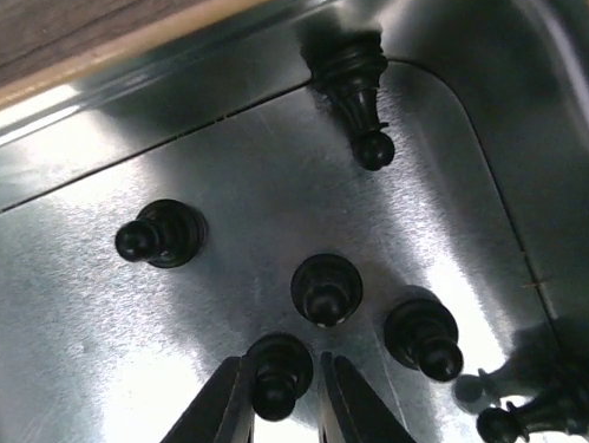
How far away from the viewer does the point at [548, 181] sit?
The point at [548, 181] appears at a camera distance of 80 millimetres.

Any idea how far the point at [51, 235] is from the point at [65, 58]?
distance from the point at [51, 235] to the point at [65, 58] is roughly 45 millimetres

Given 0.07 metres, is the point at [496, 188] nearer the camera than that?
No.

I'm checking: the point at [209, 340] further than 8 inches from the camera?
No.

